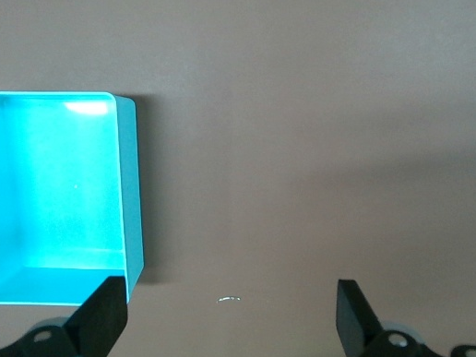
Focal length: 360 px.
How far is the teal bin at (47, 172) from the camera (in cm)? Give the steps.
Actual size ≈ 33.5 cm
Edges: (50, 92), (50, 304)
Size in pixels = 304 - 92 = 212 px
Depth = focal length * actual size / size in pixels = 360 * 33.5 / 212 = 56.9 cm
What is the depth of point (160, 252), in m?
0.63
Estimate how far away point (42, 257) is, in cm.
63.8
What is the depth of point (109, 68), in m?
0.57
